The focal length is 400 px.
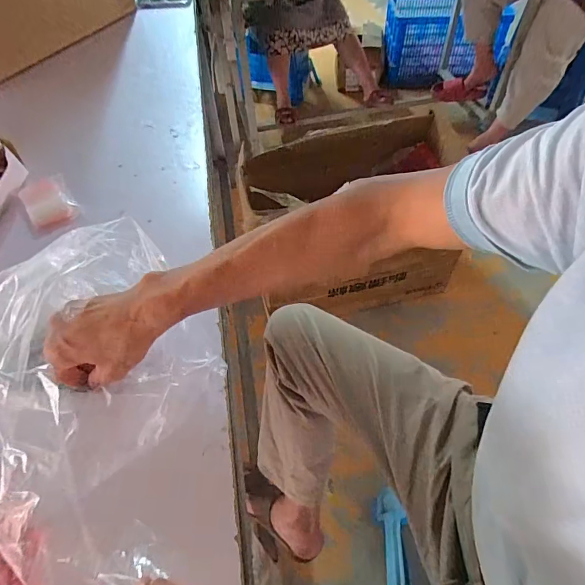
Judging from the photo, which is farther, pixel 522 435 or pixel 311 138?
pixel 311 138

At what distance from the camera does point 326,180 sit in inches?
54.11

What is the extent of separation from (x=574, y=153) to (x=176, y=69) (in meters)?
0.918

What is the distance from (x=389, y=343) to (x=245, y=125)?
1.661 meters

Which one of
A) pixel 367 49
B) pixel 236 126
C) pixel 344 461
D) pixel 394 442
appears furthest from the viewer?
pixel 367 49

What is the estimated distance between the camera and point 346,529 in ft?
3.266

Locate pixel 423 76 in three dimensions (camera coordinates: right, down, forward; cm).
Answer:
(78.3, -129.6, 242.8)

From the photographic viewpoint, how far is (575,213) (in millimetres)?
249

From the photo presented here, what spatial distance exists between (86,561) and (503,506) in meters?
0.350

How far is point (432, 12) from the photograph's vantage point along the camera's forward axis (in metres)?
2.350

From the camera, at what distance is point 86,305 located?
0.370 metres

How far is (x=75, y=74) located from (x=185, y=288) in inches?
37.96

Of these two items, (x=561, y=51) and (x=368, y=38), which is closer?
(x=561, y=51)

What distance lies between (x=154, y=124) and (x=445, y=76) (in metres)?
2.201

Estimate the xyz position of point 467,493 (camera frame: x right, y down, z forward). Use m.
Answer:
(0.182, 0.209, 0.422)

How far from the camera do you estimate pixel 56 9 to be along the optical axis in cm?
113.1

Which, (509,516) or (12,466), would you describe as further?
(509,516)

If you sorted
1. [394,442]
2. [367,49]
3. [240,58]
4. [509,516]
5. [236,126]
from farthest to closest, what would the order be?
[367,49] → [236,126] → [240,58] → [394,442] → [509,516]

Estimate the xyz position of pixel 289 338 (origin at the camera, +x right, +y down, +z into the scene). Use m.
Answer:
(-0.004, 0.071, 0.631)

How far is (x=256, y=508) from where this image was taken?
2.781 feet

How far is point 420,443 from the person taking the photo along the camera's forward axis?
20.12 inches

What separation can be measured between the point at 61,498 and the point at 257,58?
2369 mm

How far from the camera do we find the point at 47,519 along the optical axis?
0.328 metres
